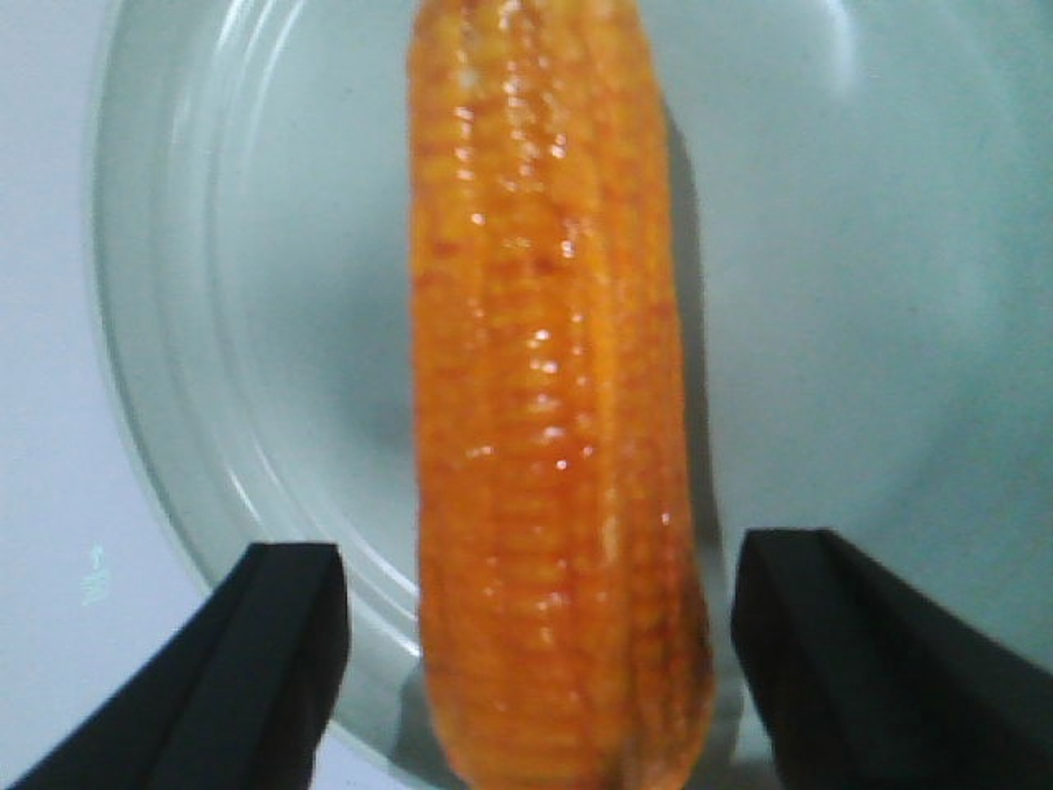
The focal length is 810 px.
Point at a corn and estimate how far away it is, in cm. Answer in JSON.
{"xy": [565, 632], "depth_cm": 11.2}
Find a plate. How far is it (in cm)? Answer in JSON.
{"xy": [861, 148], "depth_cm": 13.0}
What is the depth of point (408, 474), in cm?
16.8
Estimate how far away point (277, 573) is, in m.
0.109
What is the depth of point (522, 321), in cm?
11.5
